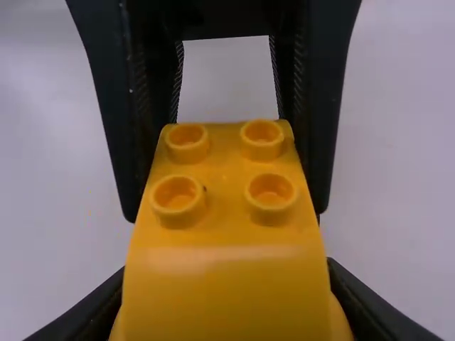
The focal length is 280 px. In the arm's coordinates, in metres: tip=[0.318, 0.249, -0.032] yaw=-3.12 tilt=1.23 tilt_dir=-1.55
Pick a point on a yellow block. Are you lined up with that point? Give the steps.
Yellow block: at (226, 264)
Where the gripper would land if lowered straight down: (230, 275)
Error right in the image ≈ 0.000 m
Error up in the image ≈ -0.019 m (as if seen from straight overhead; perspective puts the point's pixel above the landing spot)
Image right, in the arm's axes = (cos(yaw), sin(yaw)) = (cos(-3.12), sin(-3.12)) = (-1.000, -0.022)
Image up, in the arm's axes = (-sin(yaw), cos(yaw)) = (0.022, -1.000)
Move = error right × image right + error up × image up = 0.000 × (-1.000, -0.022) + (-0.019) × (0.022, -1.000) = (0.000, 0.019) m
Goal = tip + move = (0.318, 0.249) + (0.000, 0.019) = (0.318, 0.268) m
Distance to move = √(0.000² + 0.019²) = 0.019 m
Lined up (within 0.02 m)? 0.019 < 0.02, so yes
